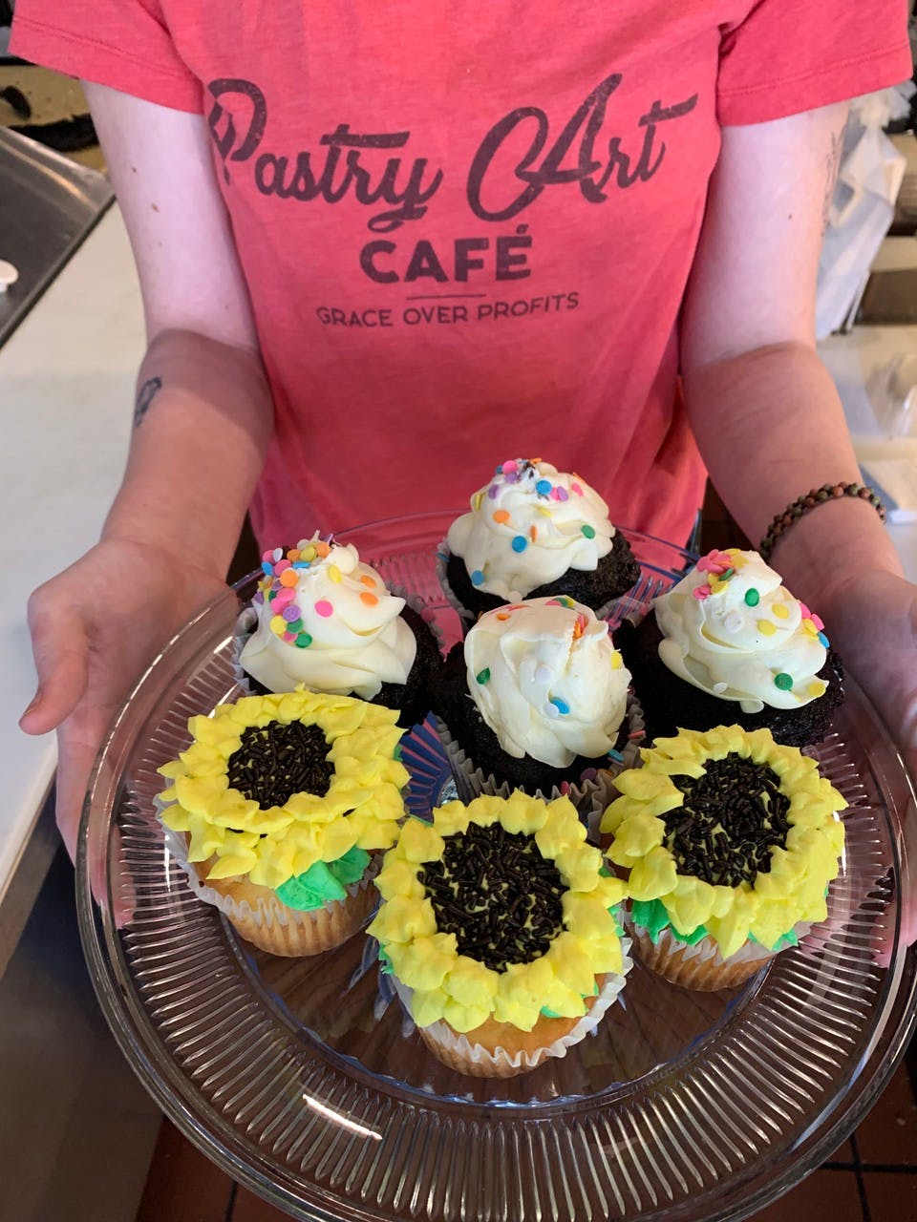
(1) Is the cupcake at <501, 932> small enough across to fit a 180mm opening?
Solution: Yes
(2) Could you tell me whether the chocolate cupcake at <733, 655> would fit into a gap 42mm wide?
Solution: No
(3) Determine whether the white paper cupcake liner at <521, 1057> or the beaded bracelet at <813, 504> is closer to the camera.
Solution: The white paper cupcake liner
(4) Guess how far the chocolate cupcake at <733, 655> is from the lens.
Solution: Around 440mm
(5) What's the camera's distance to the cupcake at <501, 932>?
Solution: Around 371mm
